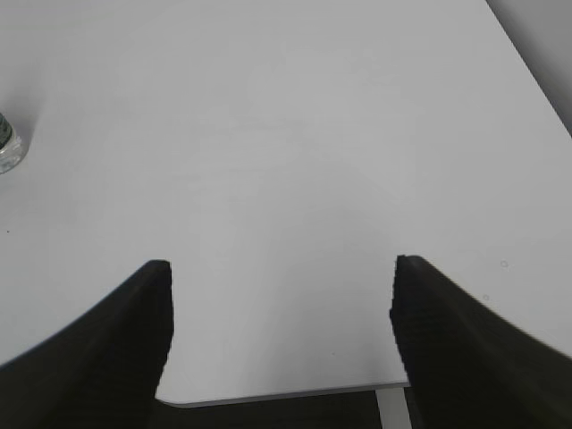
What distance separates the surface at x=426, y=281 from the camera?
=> approximately 10.0 centimeters
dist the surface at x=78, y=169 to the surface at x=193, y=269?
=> approximately 17.1 centimeters
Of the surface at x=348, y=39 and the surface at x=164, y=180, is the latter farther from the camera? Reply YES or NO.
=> NO
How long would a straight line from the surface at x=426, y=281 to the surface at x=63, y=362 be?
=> approximately 7.4 centimeters
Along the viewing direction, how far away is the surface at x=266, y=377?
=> approximately 32.4 centimeters
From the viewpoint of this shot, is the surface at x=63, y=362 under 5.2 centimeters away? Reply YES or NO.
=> NO
